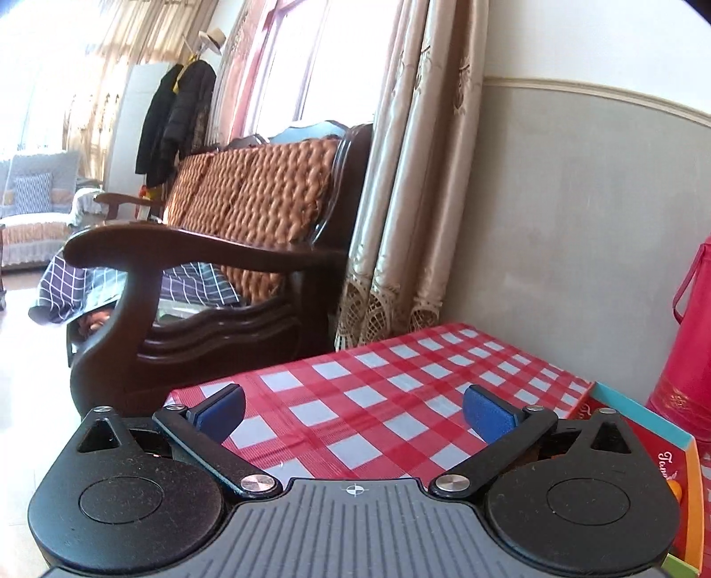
Tell which is farther away: pixel x=99, y=123 or pixel x=528, y=130.
pixel x=99, y=123
Tell which is farther away: pixel x=321, y=450 or pixel x=379, y=228.
pixel x=379, y=228
Tell which is farther away: pixel x=422, y=188 or pixel x=214, y=189.
pixel x=214, y=189
distance camera pixel x=477, y=194
Use m.
0.641
Roughly how far is pixel x=379, y=228 from pixel x=528, y=130 in the actual scene? Use m.
0.384
